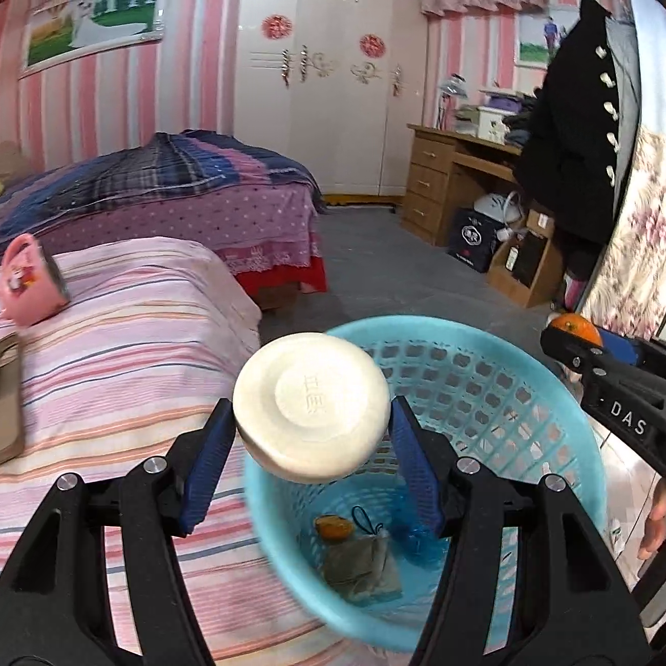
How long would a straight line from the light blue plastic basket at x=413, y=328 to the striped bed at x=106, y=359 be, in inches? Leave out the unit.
9.8
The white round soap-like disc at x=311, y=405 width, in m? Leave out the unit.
0.057
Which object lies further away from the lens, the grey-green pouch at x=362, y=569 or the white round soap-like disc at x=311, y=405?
grey-green pouch
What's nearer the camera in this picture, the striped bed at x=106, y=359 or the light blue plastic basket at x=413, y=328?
striped bed
